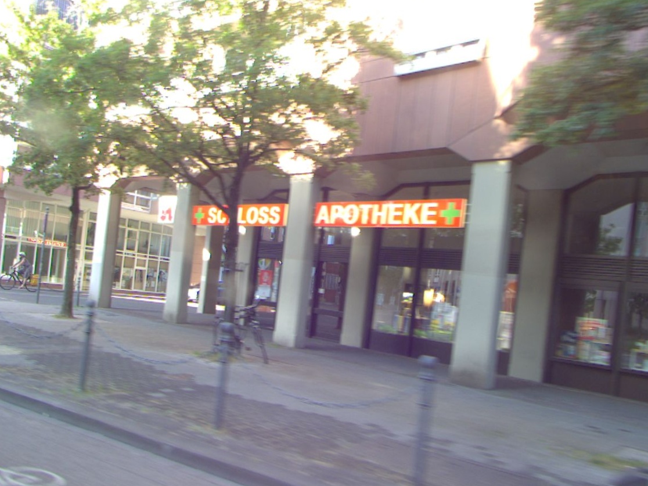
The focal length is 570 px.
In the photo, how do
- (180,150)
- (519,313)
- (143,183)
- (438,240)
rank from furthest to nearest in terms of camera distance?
(438,240) > (143,183) > (519,313) > (180,150)

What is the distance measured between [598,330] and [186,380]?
29.2 ft

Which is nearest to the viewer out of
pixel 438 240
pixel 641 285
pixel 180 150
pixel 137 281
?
pixel 180 150

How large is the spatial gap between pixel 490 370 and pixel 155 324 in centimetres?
996

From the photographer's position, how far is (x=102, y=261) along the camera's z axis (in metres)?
20.4

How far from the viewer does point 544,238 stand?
13.1m

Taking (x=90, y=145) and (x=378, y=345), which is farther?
(x=378, y=345)

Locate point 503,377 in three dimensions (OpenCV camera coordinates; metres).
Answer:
(4.08, 2.96, 13.07)

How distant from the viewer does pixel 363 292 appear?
16078 millimetres

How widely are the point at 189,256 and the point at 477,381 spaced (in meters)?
9.85

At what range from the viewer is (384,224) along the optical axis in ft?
41.7

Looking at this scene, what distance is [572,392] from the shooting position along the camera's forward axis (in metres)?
11.9

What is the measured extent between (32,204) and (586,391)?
34.0m

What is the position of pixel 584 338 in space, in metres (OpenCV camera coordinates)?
(5.73, 2.05, 12.76)

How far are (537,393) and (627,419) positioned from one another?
1973 mm

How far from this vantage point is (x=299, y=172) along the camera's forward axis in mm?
14399

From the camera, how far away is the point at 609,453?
6.70 m

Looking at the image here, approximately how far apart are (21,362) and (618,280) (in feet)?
37.2

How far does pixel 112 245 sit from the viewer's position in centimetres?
2067

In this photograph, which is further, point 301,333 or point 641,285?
point 301,333

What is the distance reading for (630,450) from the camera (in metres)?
7.08

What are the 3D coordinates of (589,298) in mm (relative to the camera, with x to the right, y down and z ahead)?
(5850, 1196, 12857)

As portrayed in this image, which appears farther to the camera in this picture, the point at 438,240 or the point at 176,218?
the point at 438,240
